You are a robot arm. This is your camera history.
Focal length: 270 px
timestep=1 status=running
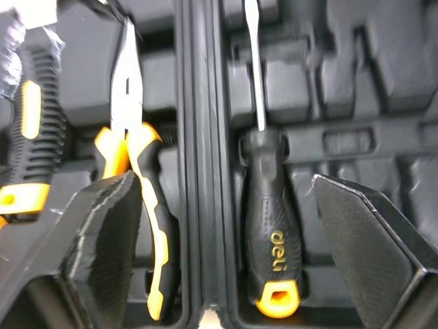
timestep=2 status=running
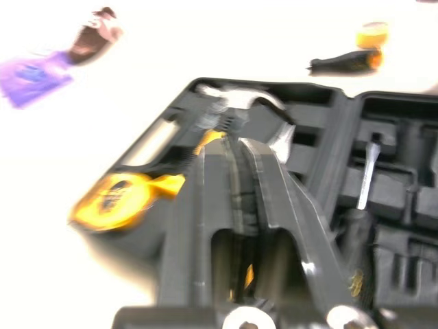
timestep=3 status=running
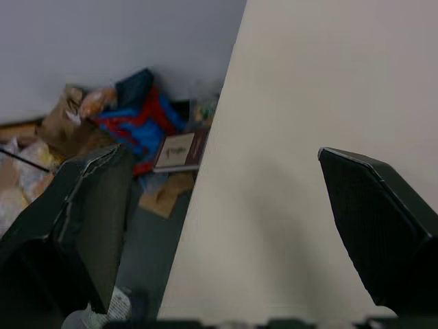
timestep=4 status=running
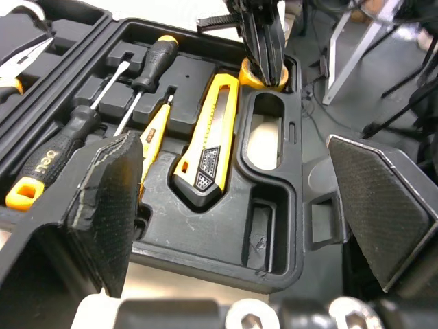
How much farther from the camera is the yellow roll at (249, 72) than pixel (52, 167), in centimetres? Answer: The gap is 8.8 centimeters.
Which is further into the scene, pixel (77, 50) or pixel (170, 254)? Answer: My answer is pixel (77, 50).
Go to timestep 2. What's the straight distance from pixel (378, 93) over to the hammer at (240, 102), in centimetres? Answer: Around 12.9 centimeters.
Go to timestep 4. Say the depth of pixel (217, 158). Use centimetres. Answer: Depth: 19.8 centimeters.
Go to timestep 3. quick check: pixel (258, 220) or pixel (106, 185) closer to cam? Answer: Pixel (106, 185), I think.
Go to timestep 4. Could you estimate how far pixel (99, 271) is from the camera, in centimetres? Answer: Looks like 6.4 centimeters.
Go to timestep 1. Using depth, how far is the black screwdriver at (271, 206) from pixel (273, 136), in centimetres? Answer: Roughly 3.6 centimeters in a straight line.
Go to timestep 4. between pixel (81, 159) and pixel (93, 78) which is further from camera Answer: Farther: pixel (93, 78)
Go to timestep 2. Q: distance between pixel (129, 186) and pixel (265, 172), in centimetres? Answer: That's roughly 18.7 centimeters.
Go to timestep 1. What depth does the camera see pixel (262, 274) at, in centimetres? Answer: I'd say 12.5 centimeters.
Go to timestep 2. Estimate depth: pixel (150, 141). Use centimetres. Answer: I'd say 27.3 centimeters.
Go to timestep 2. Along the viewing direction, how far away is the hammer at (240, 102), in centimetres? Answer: It's 28.3 centimeters away.
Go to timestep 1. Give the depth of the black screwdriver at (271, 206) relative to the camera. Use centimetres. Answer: The black screwdriver at (271, 206) sits about 13.0 centimeters away.
